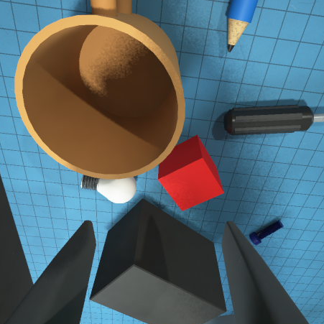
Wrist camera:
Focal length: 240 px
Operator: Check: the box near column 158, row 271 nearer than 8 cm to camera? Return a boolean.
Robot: false
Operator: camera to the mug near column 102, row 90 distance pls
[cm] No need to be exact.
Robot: 17 cm
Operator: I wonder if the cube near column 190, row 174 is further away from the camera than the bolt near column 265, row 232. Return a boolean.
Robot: false
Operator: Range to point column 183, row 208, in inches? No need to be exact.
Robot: 7 in
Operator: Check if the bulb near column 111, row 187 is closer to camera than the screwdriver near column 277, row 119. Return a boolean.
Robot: false
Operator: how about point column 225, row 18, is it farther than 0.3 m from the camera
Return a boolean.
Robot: false
